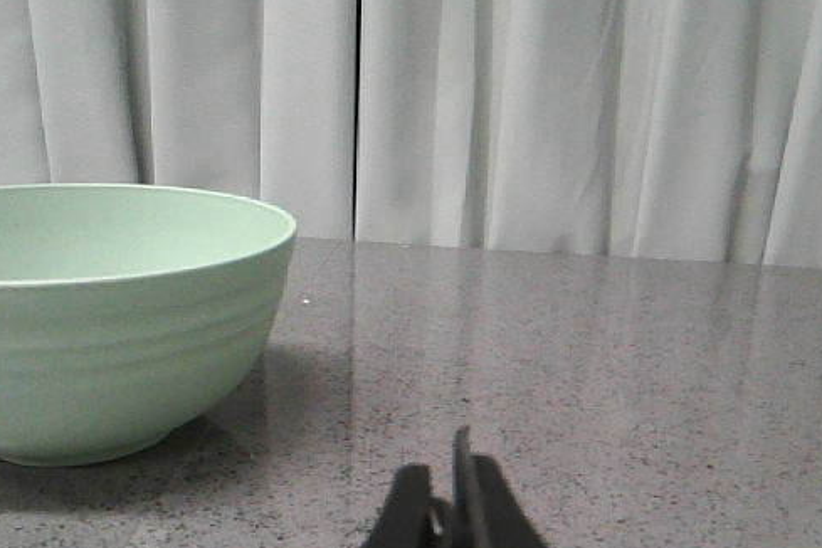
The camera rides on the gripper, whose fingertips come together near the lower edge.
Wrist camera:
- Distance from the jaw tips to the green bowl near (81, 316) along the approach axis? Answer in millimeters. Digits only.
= 163
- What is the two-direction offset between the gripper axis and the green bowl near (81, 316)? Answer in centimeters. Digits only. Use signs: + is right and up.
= -12.4, -3.4
